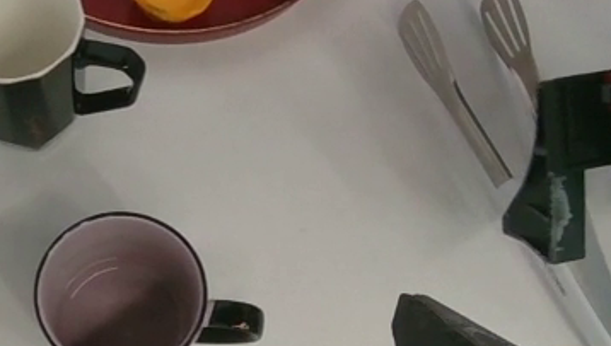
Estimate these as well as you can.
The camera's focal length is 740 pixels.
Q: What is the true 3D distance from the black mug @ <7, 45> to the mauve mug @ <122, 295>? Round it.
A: approx 17 centimeters
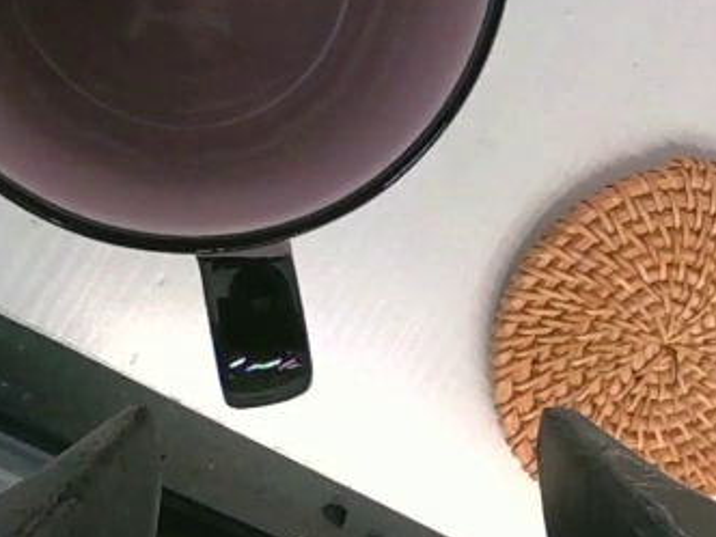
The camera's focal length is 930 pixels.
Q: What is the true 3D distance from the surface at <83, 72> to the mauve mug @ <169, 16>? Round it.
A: approx 2 centimeters
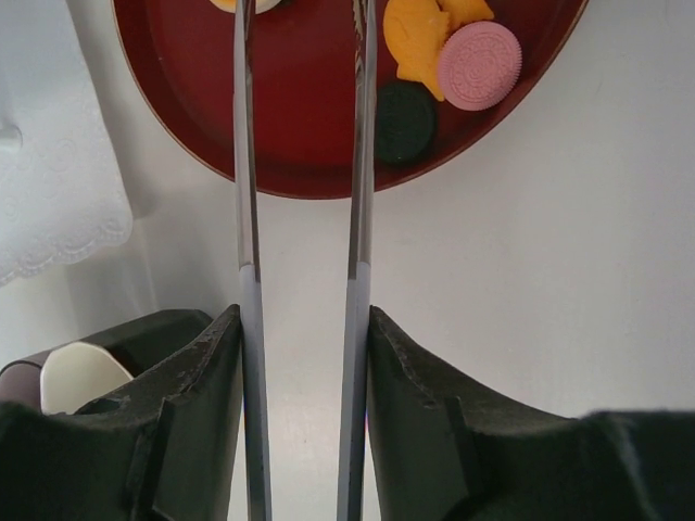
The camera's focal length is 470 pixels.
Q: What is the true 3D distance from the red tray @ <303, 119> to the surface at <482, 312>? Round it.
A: approx 17 centimeters
